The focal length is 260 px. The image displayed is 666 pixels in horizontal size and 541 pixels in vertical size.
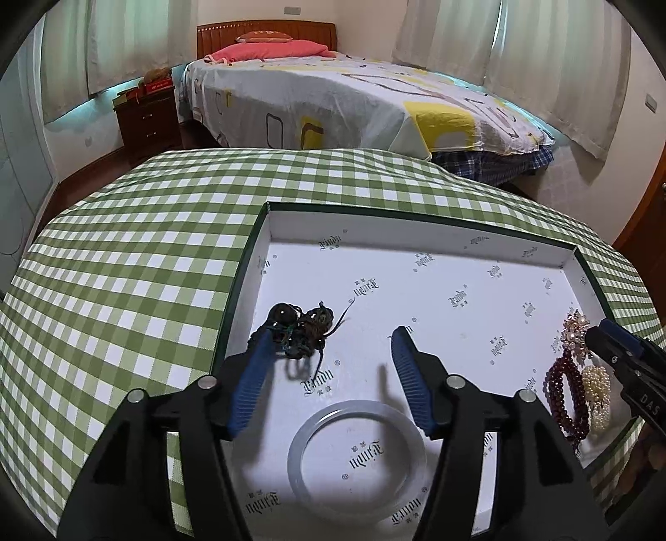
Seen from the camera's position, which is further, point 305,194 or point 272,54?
point 272,54

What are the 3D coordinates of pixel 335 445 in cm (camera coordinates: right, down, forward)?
(0.1, 8.8, 10.6)

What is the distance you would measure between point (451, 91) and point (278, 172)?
3.071 feet

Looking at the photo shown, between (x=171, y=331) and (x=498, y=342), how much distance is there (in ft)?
0.727

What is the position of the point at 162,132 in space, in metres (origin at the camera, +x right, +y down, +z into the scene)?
(-1.202, -0.959, 1.316)

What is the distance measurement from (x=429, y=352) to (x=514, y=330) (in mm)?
81

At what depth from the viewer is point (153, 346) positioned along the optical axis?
0.128 meters

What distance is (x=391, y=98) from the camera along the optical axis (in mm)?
335

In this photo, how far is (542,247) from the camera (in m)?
0.193

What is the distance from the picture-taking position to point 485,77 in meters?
1.055

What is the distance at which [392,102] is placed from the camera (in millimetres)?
327

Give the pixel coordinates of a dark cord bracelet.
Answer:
[300, 329]

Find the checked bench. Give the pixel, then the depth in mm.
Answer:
[125, 250], 177 mm

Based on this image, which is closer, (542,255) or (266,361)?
(266,361)

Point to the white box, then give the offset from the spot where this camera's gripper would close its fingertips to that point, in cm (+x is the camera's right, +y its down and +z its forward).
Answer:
(267, 233), offset (-4.7, -6.0, 4.8)

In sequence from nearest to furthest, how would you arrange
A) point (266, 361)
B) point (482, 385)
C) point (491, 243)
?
point (266, 361)
point (482, 385)
point (491, 243)

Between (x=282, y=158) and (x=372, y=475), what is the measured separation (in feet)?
1.002

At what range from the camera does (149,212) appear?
0.211 m

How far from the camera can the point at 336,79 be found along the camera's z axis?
0.406m

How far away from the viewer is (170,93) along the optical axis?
1.151 metres
